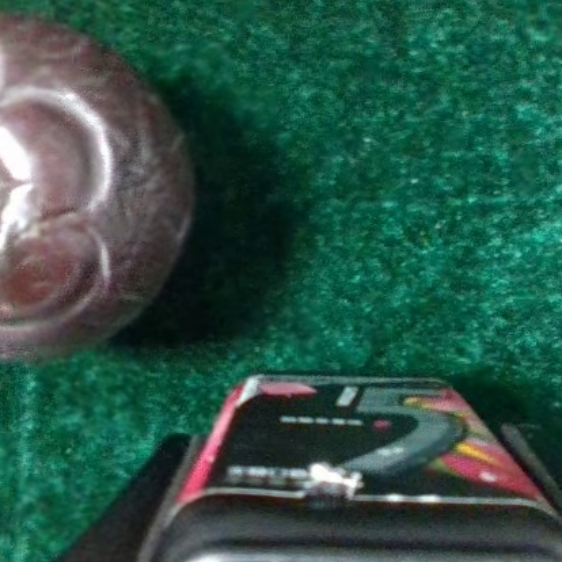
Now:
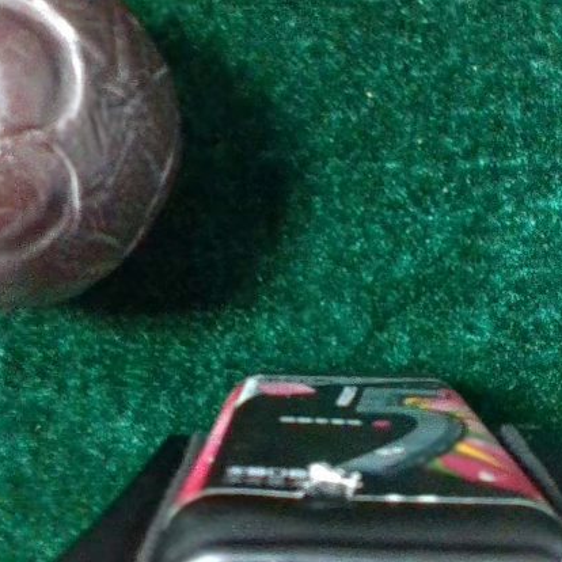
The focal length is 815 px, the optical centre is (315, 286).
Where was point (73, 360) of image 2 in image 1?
[99, 389]
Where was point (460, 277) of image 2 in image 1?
[452, 305]
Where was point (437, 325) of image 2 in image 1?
[431, 349]
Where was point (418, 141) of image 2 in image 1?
[413, 182]
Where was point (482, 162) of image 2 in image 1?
[471, 199]
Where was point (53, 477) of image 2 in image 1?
[84, 495]
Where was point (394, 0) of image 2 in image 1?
[389, 52]
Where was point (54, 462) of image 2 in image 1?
[84, 481]
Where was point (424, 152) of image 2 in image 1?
[418, 192]
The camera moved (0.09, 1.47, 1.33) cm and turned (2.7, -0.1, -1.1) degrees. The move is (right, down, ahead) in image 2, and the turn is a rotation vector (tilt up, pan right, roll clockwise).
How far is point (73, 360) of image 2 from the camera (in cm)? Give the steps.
Same point in image 1: (99, 389)
Lens distortion: small
Corrected for the turn = (99, 389) rotated by (-2.7, 0.1, 1.1) degrees = (97, 424)
Disparity in y = 424 - 360 = 64 px
Pixels from centre = 424 - 286 = 138 px
Depth = (focal length × move down - pixels from centre × move ahead) / disparity = (815 × 1.47 - 138 × 1.33) / 64 = (1198.05 - 183.54) / 64 = 1014.51 / 64 = 15.9 cm
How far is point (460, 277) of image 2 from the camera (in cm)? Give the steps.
Same point in image 1: (452, 305)
Lens distortion: small
Corrected for the turn = (452, 305) rotated by (-2.7, 0.1, 1.1) degrees = (453, 346)
Disparity in y = 346 - 277 = 69 px
Pixels from centre = 346 - 286 = 60 px
Depth = (focal length × move down - pixels from centre × move ahead) / disparity = (815 × 1.47 - 60 × 1.33) / 69 = (1198.05 - 79.8) / 69 = 1118.25 / 69 = 16.2 cm
